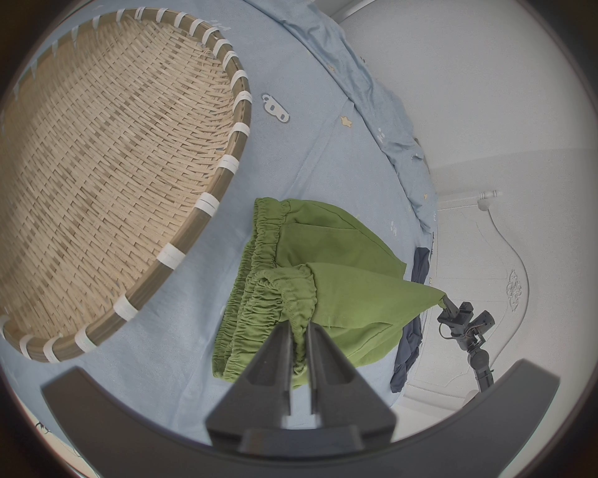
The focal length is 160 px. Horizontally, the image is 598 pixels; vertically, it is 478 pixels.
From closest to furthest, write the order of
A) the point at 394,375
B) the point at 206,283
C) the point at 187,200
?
the point at 187,200 → the point at 206,283 → the point at 394,375

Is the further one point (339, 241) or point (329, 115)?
point (329, 115)

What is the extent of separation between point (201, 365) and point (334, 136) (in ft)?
1.258

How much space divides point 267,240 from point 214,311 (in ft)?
0.273

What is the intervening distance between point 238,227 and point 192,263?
0.176 feet

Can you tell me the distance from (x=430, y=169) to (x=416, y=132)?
462 millimetres

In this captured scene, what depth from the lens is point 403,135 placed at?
446 millimetres

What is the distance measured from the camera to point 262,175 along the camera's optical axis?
0.171 meters

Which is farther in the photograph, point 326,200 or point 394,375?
point 394,375

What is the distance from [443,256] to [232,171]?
1263 millimetres

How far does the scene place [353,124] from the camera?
0.322m

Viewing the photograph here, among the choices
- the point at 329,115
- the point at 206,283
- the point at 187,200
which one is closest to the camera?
the point at 187,200

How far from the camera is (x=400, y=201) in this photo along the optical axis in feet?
1.585

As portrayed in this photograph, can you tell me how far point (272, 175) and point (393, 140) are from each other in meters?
0.464

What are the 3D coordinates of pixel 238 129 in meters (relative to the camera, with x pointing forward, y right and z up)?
(0.079, -0.035, 0.064)

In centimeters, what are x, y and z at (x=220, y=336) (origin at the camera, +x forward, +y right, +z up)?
(12.6, -7.2, -8.9)

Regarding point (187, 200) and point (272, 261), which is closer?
point (187, 200)

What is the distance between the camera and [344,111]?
305 mm

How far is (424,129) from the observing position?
1004mm

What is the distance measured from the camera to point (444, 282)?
769 mm

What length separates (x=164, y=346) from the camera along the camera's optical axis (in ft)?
0.322

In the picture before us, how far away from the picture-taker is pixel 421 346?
68.4 centimetres

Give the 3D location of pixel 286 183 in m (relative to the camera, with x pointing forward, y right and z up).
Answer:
(0.192, -0.015, 0.069)
